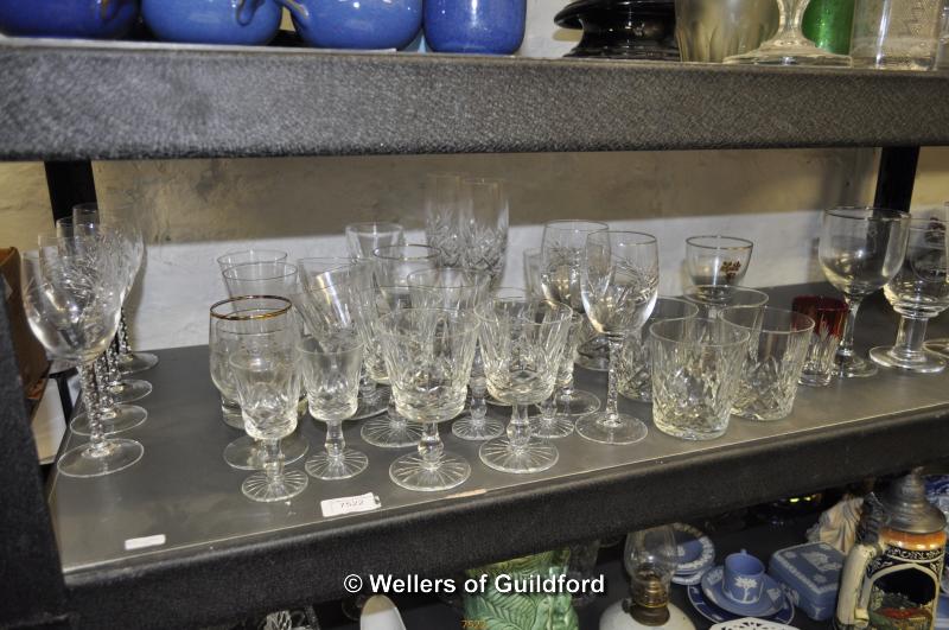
What depth would a depth sensor at the camera report for the blue wedgwood trinket box? 105.7 cm
Length of the straight line joining the faceted wine glass at x=617, y=315 and the white paper price label at x=350, y=504? 27.9 cm
What distance is the glass stem at x=93, y=411 from the camera at? 82.6 cm
What's the straight distance from the blue wedgwood trinket box at x=809, y=577 over to the glass foot at x=100, y=458? 68.5 cm
